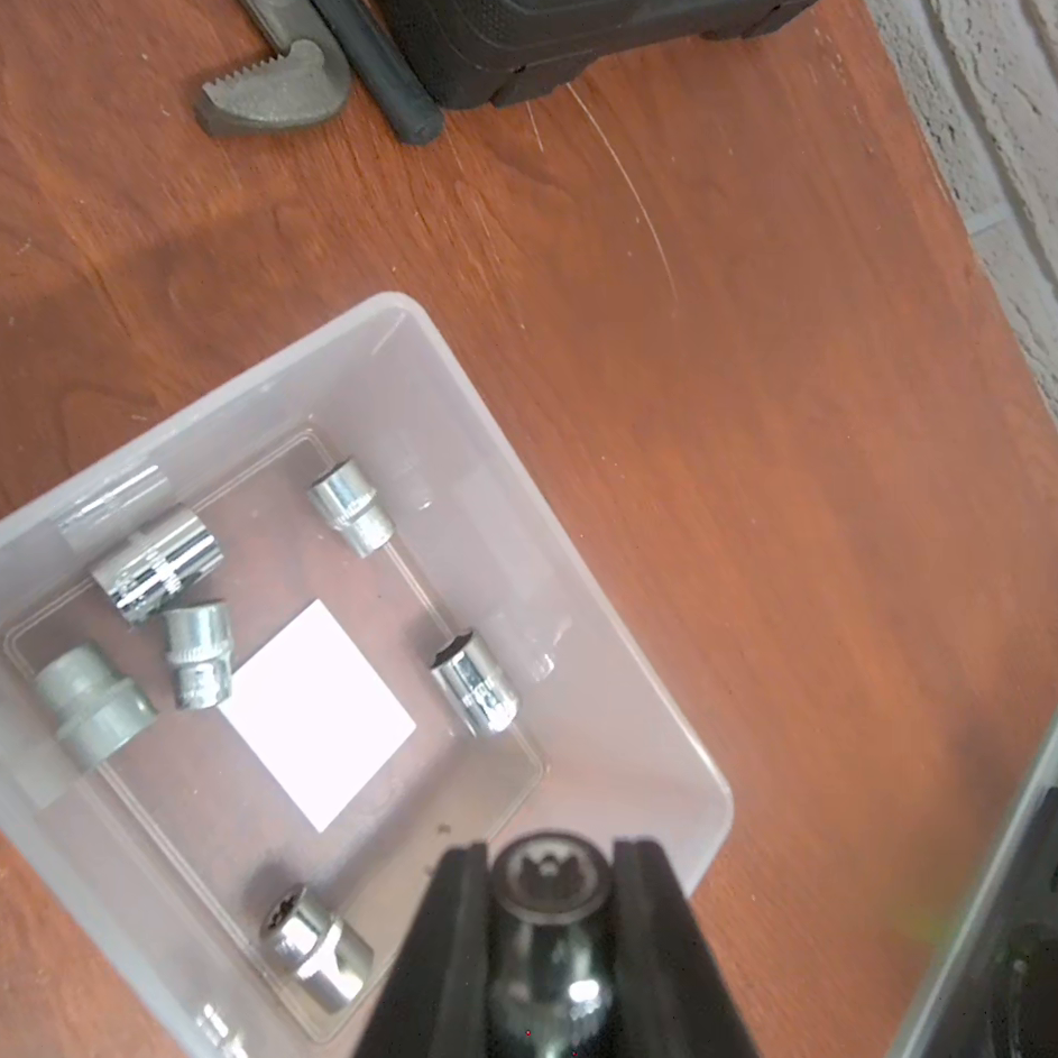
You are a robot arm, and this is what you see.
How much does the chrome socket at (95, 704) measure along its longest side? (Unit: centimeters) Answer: 2.3 centimeters
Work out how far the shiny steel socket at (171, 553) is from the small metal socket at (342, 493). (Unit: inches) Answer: 1.9 inches
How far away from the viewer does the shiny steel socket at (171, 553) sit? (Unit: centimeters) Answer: 18.4 centimeters
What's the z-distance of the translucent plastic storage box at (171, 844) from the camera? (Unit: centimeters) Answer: 18.4 centimeters
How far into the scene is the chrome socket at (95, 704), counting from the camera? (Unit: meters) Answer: 0.168 meters
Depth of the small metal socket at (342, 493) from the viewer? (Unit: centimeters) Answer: 21.7 centimeters
